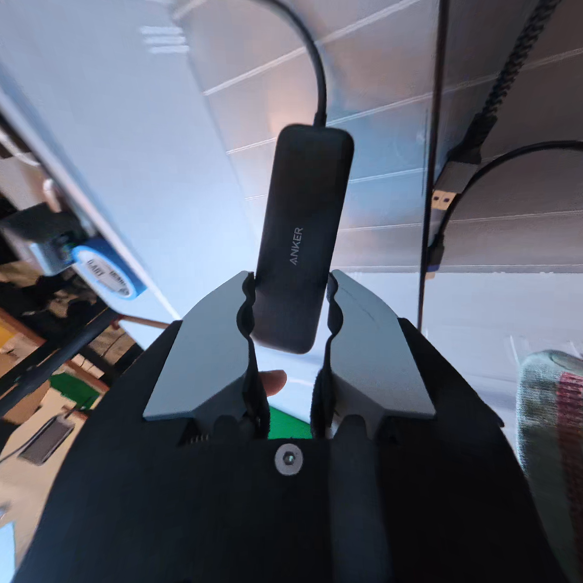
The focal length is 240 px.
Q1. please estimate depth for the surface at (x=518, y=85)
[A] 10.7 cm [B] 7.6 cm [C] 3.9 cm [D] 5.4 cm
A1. [A]

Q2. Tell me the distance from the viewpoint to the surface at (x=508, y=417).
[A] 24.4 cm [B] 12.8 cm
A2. [A]

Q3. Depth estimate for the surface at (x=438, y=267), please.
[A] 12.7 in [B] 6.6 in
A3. [B]

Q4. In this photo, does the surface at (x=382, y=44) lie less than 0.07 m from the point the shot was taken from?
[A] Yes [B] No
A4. [B]

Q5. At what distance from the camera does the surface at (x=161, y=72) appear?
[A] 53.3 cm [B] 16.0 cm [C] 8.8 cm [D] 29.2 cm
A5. [B]

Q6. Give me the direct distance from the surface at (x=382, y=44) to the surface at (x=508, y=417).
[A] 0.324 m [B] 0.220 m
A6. [A]

